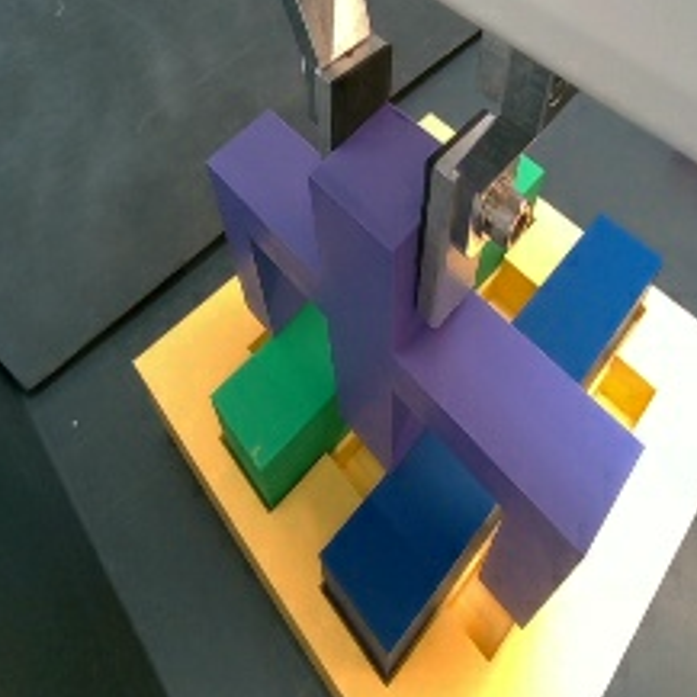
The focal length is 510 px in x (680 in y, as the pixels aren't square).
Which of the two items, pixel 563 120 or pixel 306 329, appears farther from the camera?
pixel 563 120

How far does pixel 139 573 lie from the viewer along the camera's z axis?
0.267m

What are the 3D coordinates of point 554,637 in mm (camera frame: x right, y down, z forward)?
(82, 86, 196)

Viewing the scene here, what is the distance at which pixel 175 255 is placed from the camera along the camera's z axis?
0.354 meters

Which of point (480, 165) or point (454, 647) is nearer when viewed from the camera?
point (480, 165)

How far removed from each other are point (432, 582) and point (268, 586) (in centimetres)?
7.9

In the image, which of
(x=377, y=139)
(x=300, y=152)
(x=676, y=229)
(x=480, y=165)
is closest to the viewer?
(x=480, y=165)

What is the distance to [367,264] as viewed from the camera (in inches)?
5.10

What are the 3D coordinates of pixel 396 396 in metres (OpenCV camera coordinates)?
(0.016, 0.012, 0.166)

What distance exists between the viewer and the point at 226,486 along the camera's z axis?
0.231 metres

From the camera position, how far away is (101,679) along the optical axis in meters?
0.213

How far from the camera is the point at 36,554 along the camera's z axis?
231 mm

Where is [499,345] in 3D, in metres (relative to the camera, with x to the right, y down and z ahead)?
(0.044, -0.001, 0.144)

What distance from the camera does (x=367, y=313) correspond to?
14.4cm

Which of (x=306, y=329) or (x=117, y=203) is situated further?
(x=117, y=203)

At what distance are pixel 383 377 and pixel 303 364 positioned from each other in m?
0.075

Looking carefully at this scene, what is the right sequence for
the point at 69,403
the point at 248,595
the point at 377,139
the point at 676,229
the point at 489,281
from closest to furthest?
the point at 377,139 < the point at 248,595 < the point at 489,281 < the point at 69,403 < the point at 676,229

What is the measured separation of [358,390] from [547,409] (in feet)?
0.228

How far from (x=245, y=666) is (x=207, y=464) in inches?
3.05

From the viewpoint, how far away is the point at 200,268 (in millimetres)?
365

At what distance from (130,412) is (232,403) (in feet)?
0.417

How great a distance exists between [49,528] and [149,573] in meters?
0.051

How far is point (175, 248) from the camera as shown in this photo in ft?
1.159
